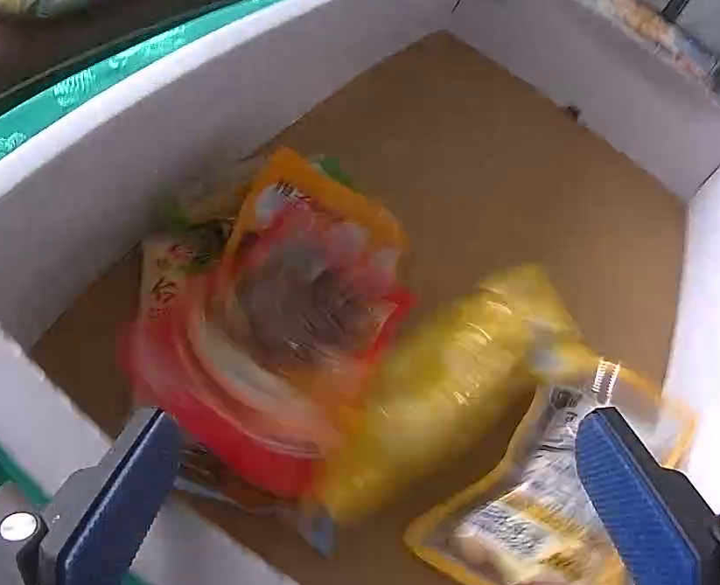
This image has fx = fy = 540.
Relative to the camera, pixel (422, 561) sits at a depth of 8.6 inches.
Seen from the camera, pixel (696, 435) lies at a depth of 9.4 inches.
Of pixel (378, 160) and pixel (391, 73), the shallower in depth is pixel (378, 160).
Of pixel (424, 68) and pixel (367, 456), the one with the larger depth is pixel (424, 68).
